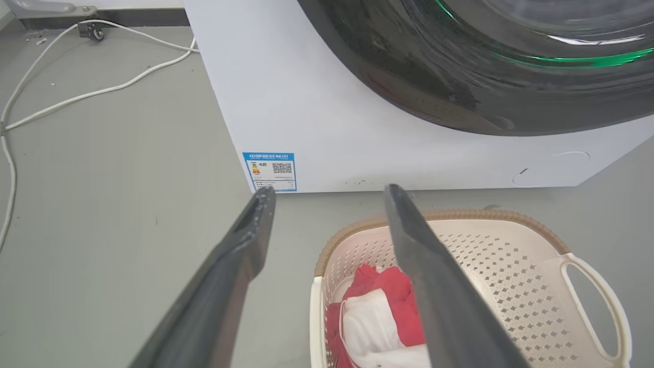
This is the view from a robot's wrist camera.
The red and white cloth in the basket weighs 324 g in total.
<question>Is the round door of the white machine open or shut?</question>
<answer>The round door looks shut.</answer>
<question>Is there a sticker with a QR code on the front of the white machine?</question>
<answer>Yes, there is a blue and white sticker with a QR code near its lower left corner.</answer>
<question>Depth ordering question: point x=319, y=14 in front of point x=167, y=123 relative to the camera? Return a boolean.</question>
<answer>true</answer>
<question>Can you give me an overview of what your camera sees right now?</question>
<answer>I'm looking down at a grey floor with a white front-loading machine, which looks like a washing machine, at the top of the view. A perforated cream basket holding red and white cloth sits in front of it, with my two dark gripper fingers reaching in from the bottom. A pale cable lies on the floor to the left.</answer>
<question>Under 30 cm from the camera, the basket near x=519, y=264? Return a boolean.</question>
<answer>false</answer>
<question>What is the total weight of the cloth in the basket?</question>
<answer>324 g</answer>
